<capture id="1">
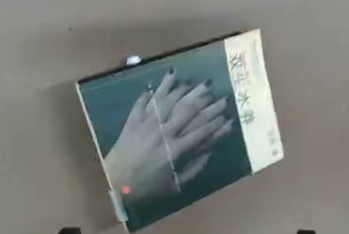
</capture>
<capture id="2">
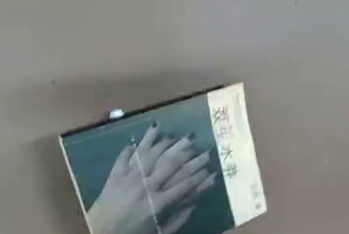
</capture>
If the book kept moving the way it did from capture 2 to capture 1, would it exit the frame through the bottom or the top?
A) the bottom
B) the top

B

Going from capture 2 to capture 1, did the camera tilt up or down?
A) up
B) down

B

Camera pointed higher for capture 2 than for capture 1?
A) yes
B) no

A

